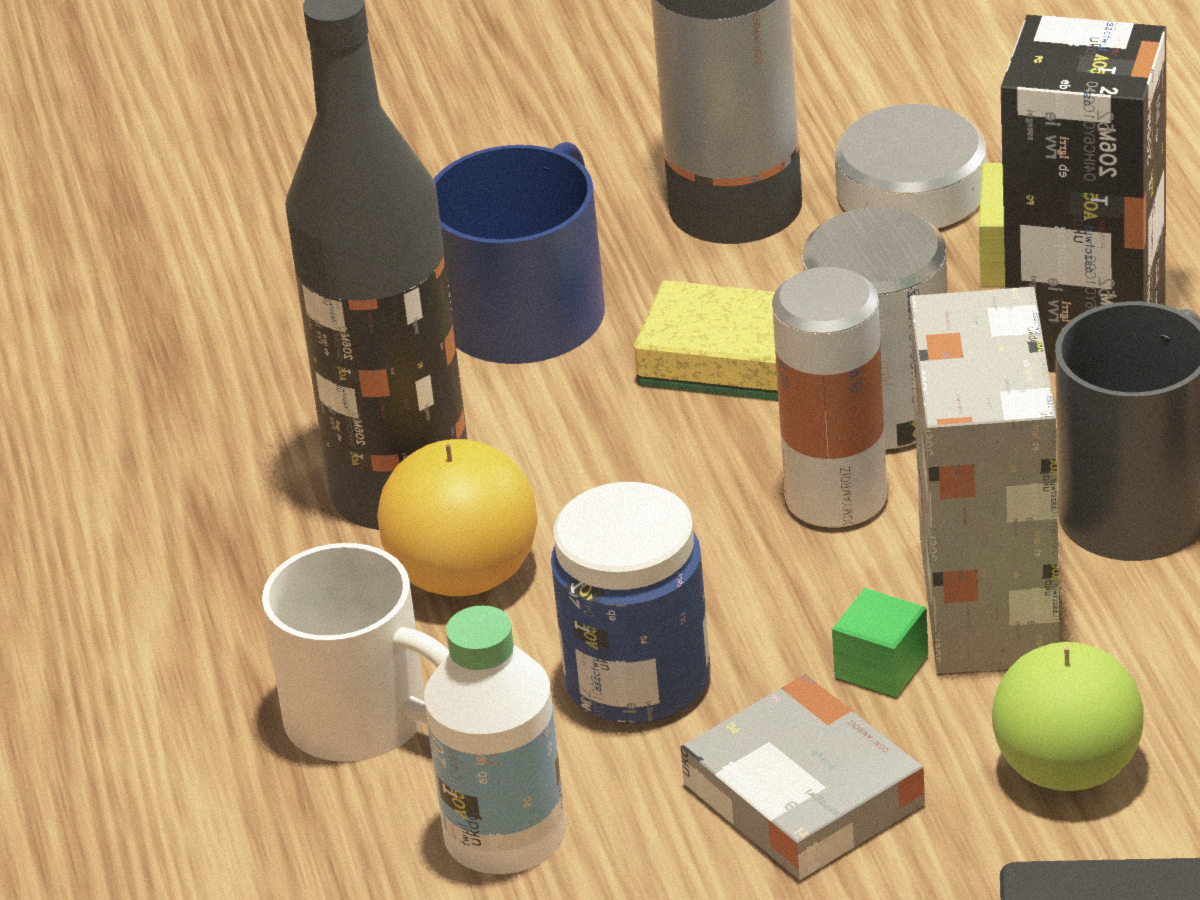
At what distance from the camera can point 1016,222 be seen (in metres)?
2.229

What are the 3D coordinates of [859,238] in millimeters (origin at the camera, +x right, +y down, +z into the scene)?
(134, -109, 2208)

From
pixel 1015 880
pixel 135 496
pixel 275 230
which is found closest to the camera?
pixel 1015 880

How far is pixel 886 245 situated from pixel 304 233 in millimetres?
305

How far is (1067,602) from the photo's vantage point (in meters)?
2.140

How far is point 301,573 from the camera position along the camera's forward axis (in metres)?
2.097

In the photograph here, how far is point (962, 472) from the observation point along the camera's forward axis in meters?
2.025

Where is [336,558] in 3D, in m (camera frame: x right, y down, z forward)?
(-0.129, 0.053, 2.099)

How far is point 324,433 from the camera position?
7.253ft

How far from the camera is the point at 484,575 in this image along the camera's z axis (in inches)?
84.53

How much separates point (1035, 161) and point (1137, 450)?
17.7 centimetres

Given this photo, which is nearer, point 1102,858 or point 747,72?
point 1102,858

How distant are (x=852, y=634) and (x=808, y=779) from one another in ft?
0.316

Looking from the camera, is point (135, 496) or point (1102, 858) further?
point (135, 496)

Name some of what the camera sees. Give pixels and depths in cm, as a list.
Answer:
- mug [1129, 430]: 210.9 cm

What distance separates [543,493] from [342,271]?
0.189m

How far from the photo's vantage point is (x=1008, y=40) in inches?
99.85

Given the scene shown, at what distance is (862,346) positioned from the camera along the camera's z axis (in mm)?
2128
